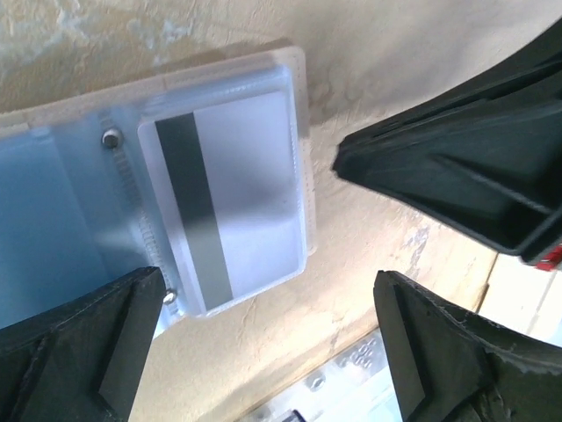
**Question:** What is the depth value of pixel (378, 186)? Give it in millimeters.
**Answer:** 157

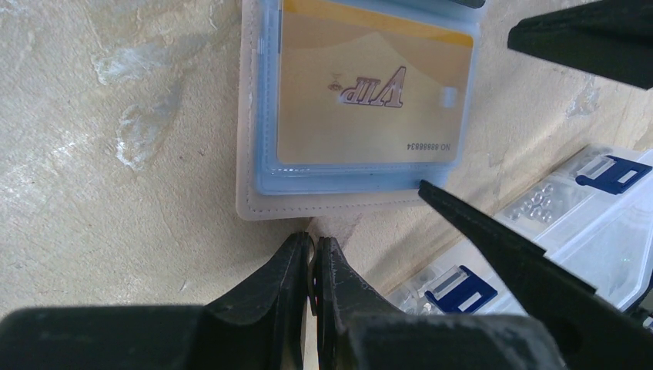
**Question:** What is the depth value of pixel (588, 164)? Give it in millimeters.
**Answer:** 202

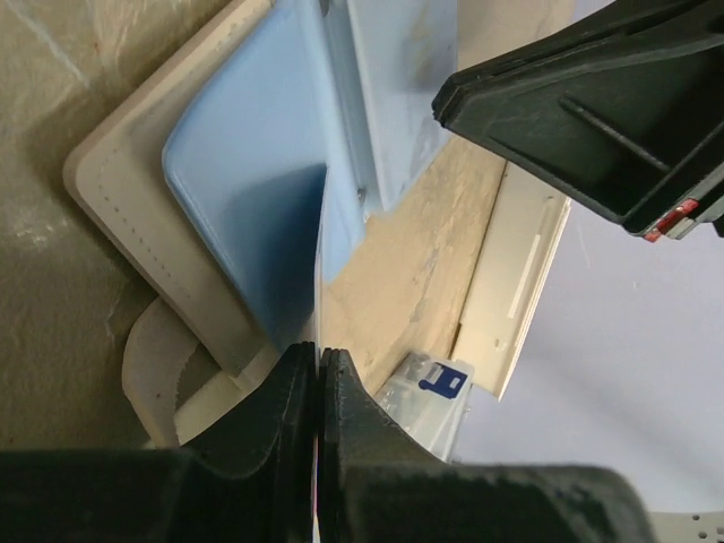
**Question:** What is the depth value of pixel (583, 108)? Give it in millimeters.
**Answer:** 160

